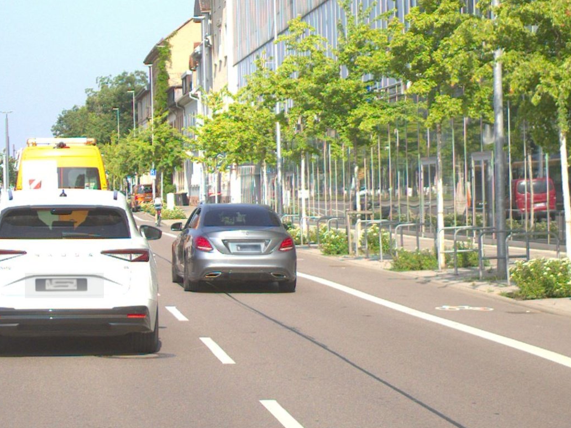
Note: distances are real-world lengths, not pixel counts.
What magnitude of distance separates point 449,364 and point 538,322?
286 inches

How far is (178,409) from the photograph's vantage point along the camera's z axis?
1464cm

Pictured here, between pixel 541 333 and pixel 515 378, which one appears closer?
pixel 515 378

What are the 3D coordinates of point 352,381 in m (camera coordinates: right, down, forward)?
(0.59, 1.48, 16.87)

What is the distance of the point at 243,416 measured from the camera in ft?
46.7

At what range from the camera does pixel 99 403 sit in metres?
15.1

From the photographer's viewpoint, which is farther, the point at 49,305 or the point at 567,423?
the point at 49,305

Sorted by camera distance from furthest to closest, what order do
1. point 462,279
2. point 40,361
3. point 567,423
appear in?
1. point 462,279
2. point 40,361
3. point 567,423

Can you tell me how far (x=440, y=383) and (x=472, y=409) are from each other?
6.73 feet

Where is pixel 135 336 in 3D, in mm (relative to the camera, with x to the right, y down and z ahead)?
(-1358, 1095, 17056)

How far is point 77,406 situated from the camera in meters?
15.0

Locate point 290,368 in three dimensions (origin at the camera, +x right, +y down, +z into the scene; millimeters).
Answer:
(47, 1470, 18134)

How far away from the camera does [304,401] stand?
15.2 meters

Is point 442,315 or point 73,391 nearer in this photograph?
point 73,391

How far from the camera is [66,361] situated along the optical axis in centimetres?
1889

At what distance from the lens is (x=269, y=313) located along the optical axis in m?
27.4

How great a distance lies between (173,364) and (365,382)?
2028mm

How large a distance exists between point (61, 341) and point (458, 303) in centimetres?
1414

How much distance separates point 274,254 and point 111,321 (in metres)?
12.4

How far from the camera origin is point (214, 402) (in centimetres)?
1516

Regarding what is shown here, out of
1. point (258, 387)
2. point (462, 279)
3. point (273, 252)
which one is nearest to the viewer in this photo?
point (258, 387)

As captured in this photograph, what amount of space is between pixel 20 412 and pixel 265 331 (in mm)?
9041

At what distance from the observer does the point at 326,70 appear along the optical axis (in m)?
59.0
